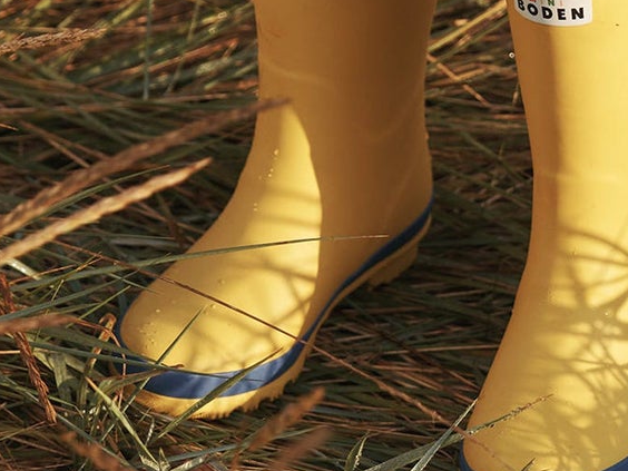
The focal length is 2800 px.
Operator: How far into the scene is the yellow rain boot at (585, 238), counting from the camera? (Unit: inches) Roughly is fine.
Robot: about 39 in
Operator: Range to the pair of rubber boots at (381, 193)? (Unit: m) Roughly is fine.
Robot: about 1.05 m
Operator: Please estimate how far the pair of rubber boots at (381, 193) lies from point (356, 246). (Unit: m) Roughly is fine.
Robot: about 0.02 m
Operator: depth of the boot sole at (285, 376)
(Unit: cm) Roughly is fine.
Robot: about 103 cm
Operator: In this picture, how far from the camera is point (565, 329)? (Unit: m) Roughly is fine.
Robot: about 0.98 m
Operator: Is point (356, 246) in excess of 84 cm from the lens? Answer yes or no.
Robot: yes
